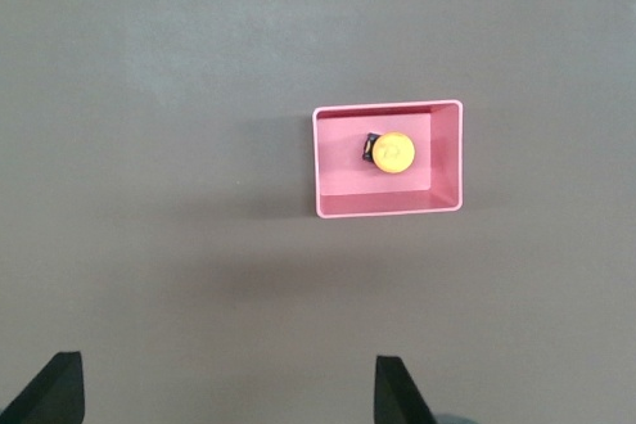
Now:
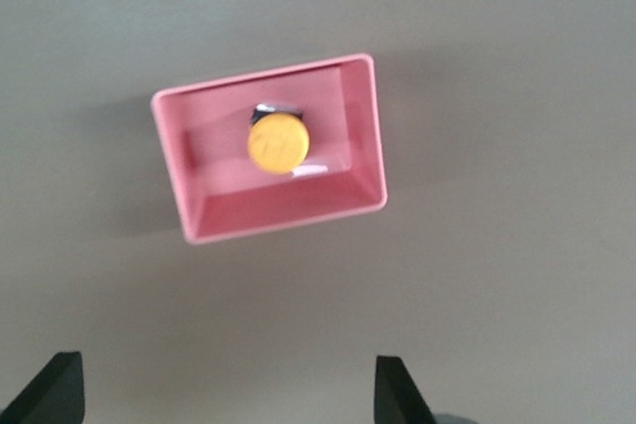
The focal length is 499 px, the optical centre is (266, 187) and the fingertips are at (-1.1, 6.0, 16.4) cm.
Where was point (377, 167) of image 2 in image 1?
[456, 181]
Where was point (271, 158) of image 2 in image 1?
[388, 161]
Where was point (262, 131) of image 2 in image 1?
[385, 142]
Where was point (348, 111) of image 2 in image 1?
[434, 145]
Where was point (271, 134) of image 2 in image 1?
[391, 144]
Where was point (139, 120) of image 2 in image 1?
[283, 134]
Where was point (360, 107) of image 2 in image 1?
[446, 140]
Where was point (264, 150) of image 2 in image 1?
[384, 155]
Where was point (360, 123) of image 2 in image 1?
[444, 152]
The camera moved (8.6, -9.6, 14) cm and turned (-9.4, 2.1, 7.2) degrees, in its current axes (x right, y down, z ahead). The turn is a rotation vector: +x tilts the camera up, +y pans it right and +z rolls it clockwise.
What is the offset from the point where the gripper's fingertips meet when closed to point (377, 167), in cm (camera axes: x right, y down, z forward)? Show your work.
Same point in image 1: (456, 181)
Lens distortion: small
With the camera's turn undone = (456, 181) rotated by (9.4, -2.1, -7.2) degrees = (431, 76)
Disparity in y = 76 − 167 = -91 px
Pixels from centre = 76 − 187 = -111 px
Depth = (focal length × move down − pixels from centre × move ahead) ÷ disparity = (499 × (-9.6) − (-111) × 14) ÷ (-91) = (-4790.4 − (-1554)) ÷ (-91) = -3236.4 ÷ (-91) = 35.6 cm
Right of the camera = (x − centre x) × depth ÷ focal length = (377 − 266) × 35.6 ÷ 499 = 7.9 cm
Down from the camera = (y − centre y) × depth ÷ focal length = (167 − 187) × 35.6 ÷ 499 = -1.4 cm
From the fingertips = (right, down, depth) − fingertips = (7.9, -1.4, 35.6) − (-1.1, 6.0, 16.4) = (9.0, -7.4, 19.2) cm
If I closed now, would that point be between the fingertips? no
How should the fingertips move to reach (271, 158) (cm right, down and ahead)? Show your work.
Same point in image 1: (388, 161)
Lens distortion: small
With the camera's turn undone = (388, 161) rotated by (9.4, -2.1, -7.2) degrees = (362, 64)
Disparity in y = 64 − 158 = -94 px
Pixels from centre = 64 − 187 = -123 px
Depth = (focal length × move down − pixels from centre × move ahead) ÷ disparity = (499 × (-9.6) − (-123) × 14) ÷ (-94) = (-4790.4 − (-1722)) ÷ (-94) = -3068.4 ÷ (-94) = 32.6 cm
Right of the camera = (x − centre x) × depth ÷ focal length = (271 − 266) × 32.6 ÷ 499 = 0.3 cm
Down from the camera = (y − centre y) × depth ÷ focal length = (158 − 187) × 32.6 ÷ 499 = -1.9 cm
From the fingertips = (right, down, depth) − fingertips = (0.3, -1.9, 32.6) − (-1.1, 6.0, 16.4) = (1.4, -7.9, 16.2) cm
If I closed now, would that point be between the fingertips? no
